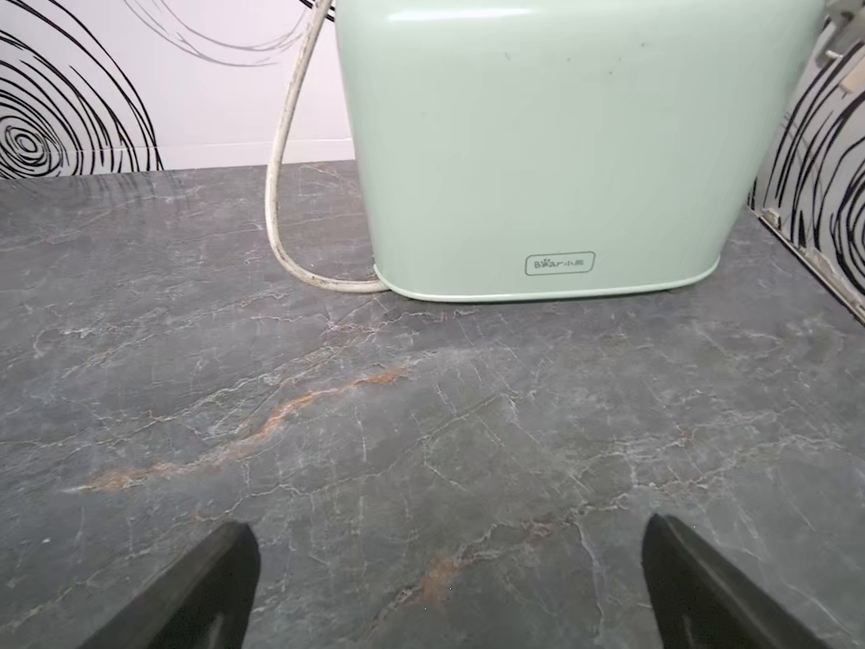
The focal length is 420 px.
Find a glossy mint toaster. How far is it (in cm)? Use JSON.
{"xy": [560, 125], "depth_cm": 18.2}
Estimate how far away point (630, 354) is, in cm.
24.1
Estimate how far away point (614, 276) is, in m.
0.241
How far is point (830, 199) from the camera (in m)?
0.334
